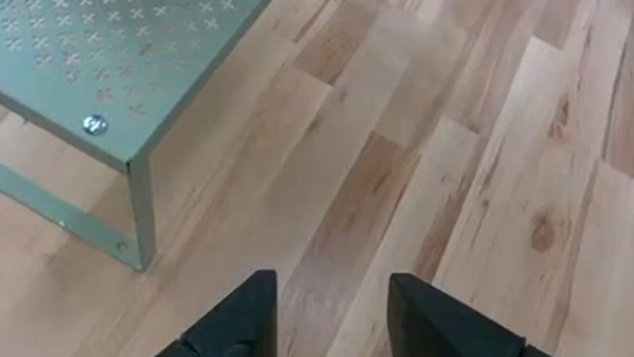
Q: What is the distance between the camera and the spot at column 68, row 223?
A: 34.1 centimetres
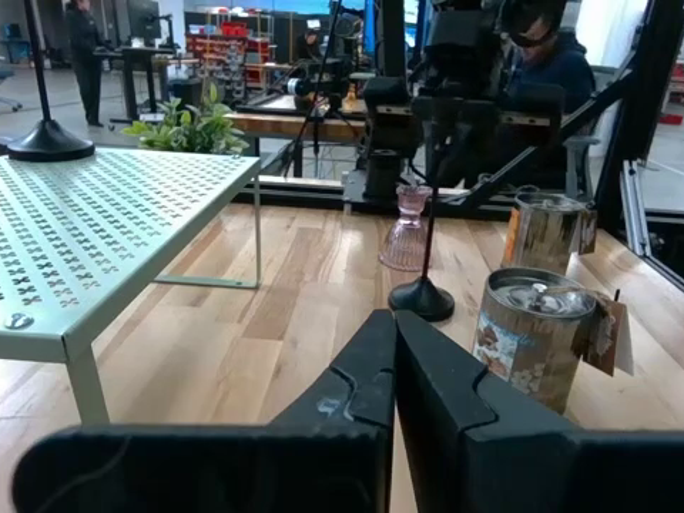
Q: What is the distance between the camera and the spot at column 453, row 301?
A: 48.4 centimetres
